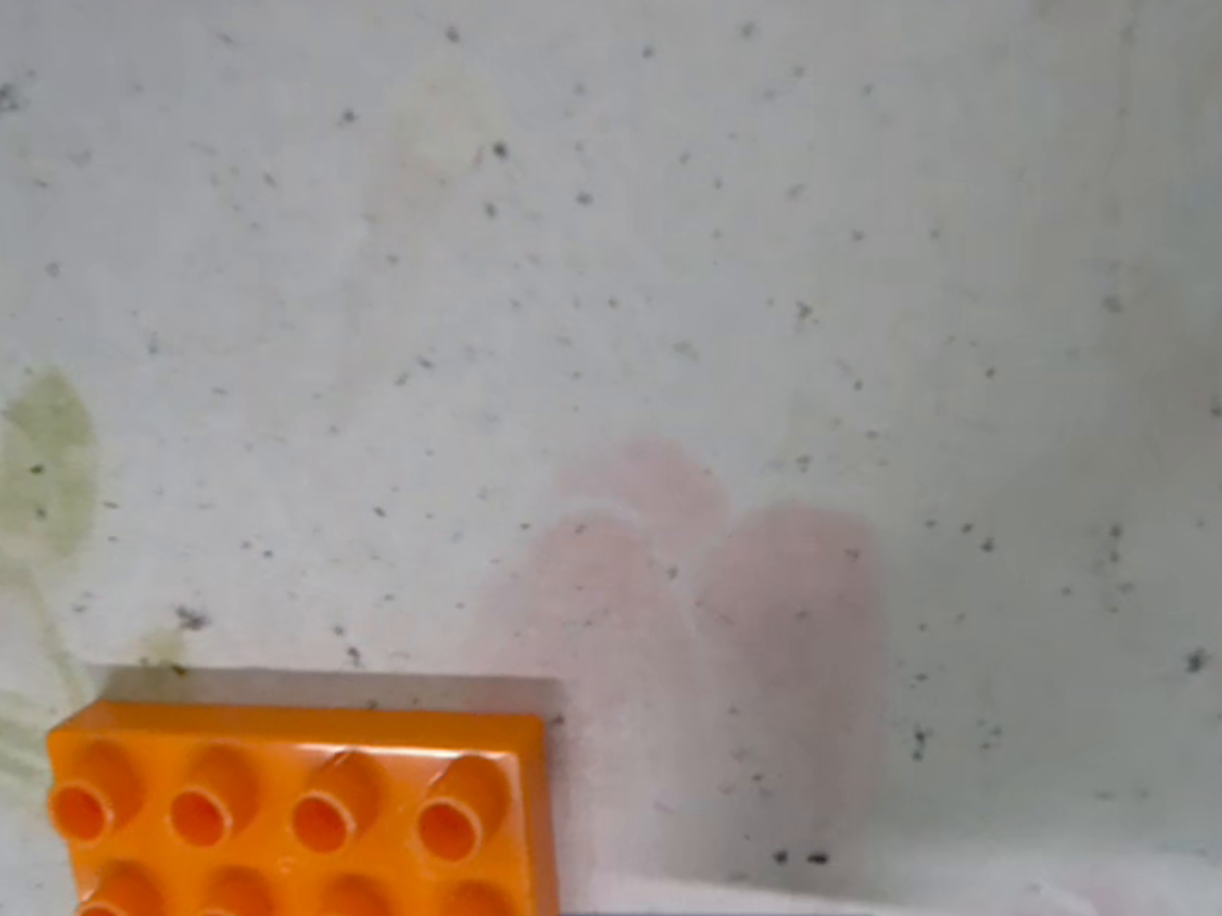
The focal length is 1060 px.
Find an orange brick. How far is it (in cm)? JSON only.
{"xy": [339, 845], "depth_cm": 12.8}
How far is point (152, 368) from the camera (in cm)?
13.0
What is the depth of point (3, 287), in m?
0.131
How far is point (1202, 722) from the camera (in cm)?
12.2
